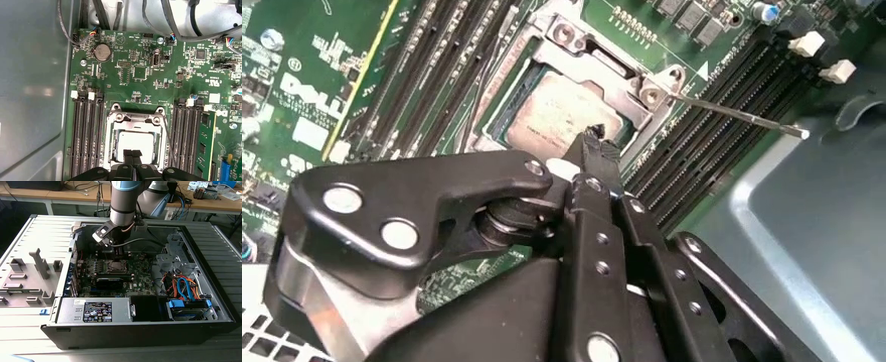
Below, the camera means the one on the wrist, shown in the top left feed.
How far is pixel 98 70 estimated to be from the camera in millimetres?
190

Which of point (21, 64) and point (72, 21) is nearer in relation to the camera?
point (21, 64)

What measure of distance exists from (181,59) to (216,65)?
0.142ft

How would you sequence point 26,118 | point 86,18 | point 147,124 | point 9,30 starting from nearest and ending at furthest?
point 9,30 → point 26,118 → point 147,124 → point 86,18

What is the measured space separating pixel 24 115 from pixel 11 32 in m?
0.059

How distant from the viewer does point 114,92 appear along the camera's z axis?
0.190 metres

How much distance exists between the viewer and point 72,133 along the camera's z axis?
19.2 centimetres

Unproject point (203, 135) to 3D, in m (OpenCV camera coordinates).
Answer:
(0.095, 0.049, 0.171)

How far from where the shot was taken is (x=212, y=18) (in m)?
0.199

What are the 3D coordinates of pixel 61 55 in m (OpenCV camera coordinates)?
(-0.068, -0.041, 0.168)

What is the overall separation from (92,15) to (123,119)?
0.146 metres

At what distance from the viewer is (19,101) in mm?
107

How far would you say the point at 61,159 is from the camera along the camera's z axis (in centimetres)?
19.1

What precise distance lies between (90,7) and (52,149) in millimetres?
188

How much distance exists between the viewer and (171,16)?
0.136m

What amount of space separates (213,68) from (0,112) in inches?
8.49

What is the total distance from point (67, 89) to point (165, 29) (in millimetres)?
153

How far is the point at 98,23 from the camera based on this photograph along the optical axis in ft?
0.665

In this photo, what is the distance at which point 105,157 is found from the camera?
19.0 cm

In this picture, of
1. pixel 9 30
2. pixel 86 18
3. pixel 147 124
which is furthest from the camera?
pixel 86 18

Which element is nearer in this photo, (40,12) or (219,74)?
(40,12)

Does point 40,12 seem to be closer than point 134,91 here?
Yes

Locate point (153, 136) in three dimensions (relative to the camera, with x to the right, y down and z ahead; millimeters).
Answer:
(39, 54, 182)
